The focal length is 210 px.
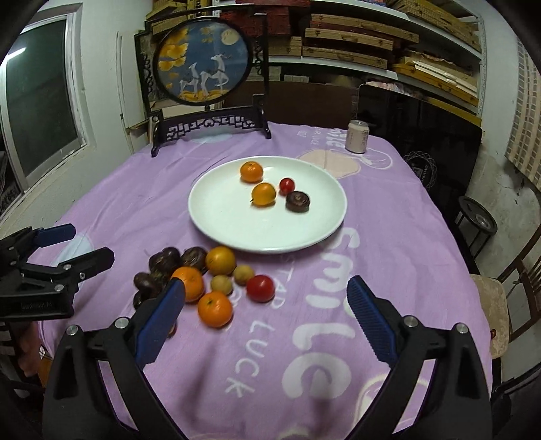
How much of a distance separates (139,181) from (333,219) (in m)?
0.45

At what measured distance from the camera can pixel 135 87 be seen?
109.9cm

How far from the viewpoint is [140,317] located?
68 mm

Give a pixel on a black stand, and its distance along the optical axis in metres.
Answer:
[203, 61], 0.467 metres

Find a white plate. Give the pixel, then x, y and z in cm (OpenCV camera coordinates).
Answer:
(220, 217), at (-7.6, -0.7, 32.7)

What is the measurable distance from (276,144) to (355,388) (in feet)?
1.94

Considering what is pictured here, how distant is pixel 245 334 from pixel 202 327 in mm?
49

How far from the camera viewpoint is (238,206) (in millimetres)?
348

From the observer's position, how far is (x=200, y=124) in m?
0.61

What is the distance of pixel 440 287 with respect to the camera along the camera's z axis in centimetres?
20.9

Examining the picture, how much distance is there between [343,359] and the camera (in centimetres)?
16.5

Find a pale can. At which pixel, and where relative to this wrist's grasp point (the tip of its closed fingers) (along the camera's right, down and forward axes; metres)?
(357, 136), offset (0.252, -0.276, 0.388)

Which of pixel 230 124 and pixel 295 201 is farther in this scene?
pixel 230 124

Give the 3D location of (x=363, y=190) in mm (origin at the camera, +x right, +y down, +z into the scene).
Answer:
(194, -62, 389)

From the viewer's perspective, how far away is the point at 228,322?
20.6 centimetres

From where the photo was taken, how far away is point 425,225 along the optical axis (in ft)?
1.00

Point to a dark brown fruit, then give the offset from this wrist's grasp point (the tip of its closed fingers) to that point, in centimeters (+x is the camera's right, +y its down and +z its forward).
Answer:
(298, 201), offset (4.7, -6.7, 19.7)

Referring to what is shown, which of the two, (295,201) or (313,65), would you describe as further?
(313,65)

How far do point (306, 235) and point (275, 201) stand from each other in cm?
9.5

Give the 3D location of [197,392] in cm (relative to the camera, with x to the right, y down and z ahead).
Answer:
(-6.8, 16.4, 14.0)

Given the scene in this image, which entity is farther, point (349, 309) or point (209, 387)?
point (349, 309)

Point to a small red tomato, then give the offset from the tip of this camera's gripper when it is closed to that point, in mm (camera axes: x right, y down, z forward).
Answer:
(286,185), offset (32, -98, 226)
